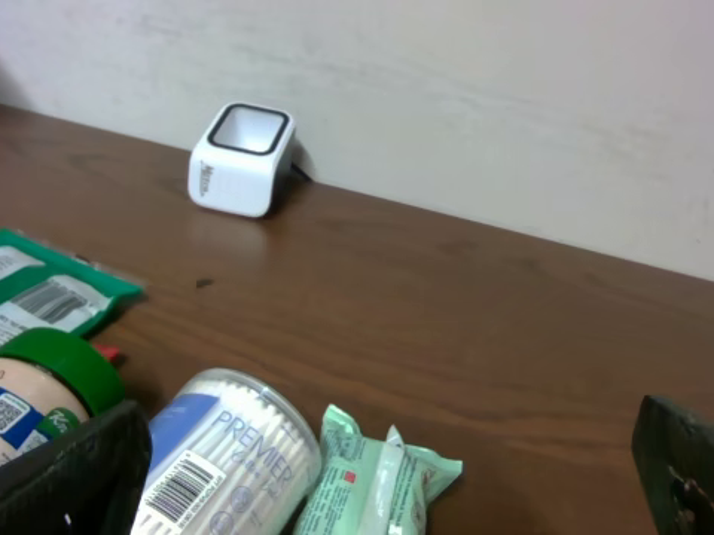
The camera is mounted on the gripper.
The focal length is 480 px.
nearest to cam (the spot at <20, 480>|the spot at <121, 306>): the spot at <20, 480>
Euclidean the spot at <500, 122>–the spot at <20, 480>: 57 centimeters
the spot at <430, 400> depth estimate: 34 centimeters
